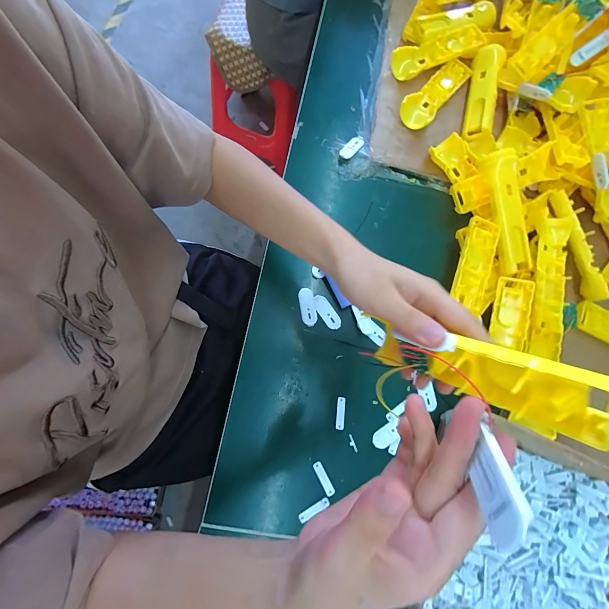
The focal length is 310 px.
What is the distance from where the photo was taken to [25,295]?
0.680ft

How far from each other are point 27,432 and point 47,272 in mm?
110

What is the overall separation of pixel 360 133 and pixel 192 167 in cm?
29.2

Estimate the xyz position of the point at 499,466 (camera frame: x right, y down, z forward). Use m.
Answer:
(0.091, 0.075, 0.142)

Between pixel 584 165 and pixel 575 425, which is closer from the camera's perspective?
pixel 575 425

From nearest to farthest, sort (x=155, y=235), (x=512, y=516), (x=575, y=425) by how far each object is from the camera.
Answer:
1. (x=512, y=516)
2. (x=575, y=425)
3. (x=155, y=235)

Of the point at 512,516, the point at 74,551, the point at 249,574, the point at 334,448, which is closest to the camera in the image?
the point at 512,516

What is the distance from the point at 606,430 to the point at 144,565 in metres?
0.317

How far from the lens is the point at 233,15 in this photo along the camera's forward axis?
0.864m

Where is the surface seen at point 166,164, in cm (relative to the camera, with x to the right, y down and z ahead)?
(-12.4, -12.7, 28.2)

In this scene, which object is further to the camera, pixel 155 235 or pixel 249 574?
pixel 155 235

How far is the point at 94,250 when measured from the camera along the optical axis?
0.790 ft

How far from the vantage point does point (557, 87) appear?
1.450 feet

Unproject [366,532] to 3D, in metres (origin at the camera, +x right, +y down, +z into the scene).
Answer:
(0.029, 0.104, 0.139)

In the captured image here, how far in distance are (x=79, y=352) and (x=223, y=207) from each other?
0.211 meters

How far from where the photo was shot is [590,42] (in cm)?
44.9

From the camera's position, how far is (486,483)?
0.143m

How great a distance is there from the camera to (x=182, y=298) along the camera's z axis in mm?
434

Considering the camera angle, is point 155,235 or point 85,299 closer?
point 85,299

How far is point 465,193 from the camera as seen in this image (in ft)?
1.433

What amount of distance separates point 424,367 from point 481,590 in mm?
281

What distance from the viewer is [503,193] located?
0.414 meters

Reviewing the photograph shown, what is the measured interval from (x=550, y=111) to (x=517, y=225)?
0.206 meters
